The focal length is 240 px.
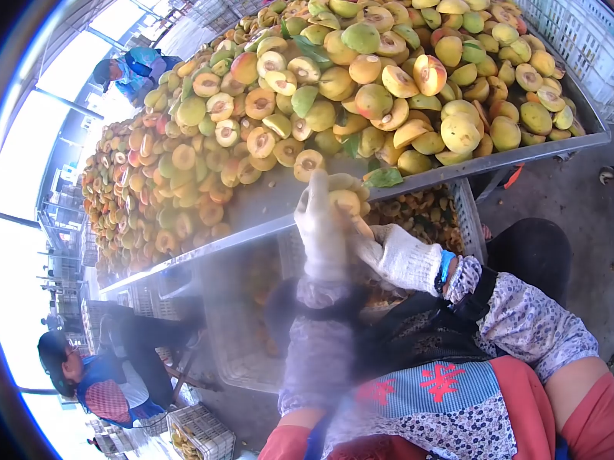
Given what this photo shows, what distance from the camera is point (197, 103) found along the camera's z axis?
37.8cm

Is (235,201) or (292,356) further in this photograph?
(235,201)

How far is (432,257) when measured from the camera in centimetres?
22.9

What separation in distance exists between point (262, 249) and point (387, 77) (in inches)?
27.00

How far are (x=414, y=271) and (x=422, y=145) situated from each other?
194 millimetres

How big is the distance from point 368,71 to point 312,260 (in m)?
0.28

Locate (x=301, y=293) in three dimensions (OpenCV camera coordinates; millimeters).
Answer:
(-9, 82, 298)

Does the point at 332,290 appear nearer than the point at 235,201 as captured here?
Yes

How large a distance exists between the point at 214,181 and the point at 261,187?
114 millimetres

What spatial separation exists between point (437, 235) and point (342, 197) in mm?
415

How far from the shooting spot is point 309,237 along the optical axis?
0.28m

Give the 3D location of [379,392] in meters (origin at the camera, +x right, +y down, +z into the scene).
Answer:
(0.071, 0.177, 0.203)

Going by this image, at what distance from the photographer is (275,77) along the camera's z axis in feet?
1.09

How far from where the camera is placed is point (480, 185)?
1.770 feet

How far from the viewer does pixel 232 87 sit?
1.339ft

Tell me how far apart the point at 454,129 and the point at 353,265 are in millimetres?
225

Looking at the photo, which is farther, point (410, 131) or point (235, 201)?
point (235, 201)

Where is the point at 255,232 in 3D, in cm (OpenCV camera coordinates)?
(-9.1, 0.4, 41.0)

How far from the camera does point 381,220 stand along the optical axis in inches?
25.19

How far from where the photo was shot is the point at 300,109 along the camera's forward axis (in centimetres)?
35.1

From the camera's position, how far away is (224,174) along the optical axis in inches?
17.68
